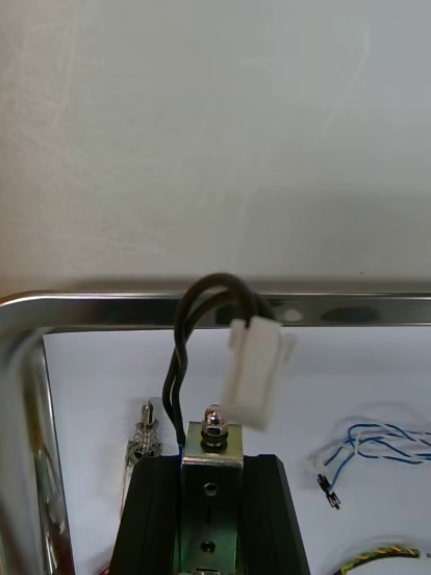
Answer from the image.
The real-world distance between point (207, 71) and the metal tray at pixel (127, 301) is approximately 8.2 centimeters.
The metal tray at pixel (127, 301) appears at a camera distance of 12.8 centimeters.
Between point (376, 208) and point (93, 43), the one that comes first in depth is point (93, 43).
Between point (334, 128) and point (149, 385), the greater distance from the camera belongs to point (149, 385).
